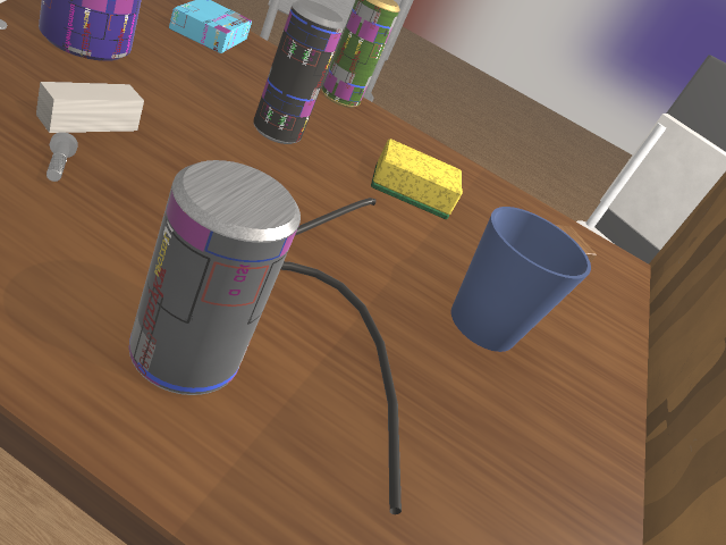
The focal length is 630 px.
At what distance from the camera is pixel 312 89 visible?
0.611m

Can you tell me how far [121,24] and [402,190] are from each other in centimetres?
32.2

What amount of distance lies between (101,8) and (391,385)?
1.479 feet

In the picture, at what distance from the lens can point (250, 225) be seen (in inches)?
11.74

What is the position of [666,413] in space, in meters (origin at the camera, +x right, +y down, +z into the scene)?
(0.236, 0.110, 0.495)

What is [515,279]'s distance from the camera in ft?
1.518

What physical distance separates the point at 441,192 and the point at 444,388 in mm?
250

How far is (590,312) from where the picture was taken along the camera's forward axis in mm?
628

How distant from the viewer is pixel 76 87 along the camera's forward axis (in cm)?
51.1

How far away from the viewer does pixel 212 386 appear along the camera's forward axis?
14.27 inches

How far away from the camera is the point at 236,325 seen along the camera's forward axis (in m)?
0.334

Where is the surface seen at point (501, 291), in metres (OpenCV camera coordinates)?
(0.104, 0.014, 0.474)

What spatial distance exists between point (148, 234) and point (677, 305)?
0.489 metres

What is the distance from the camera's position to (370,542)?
0.339 meters

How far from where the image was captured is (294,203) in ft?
1.078

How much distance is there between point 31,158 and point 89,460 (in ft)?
0.861

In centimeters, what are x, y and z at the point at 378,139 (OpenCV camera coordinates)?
(1.8, -16.1, 75.2)
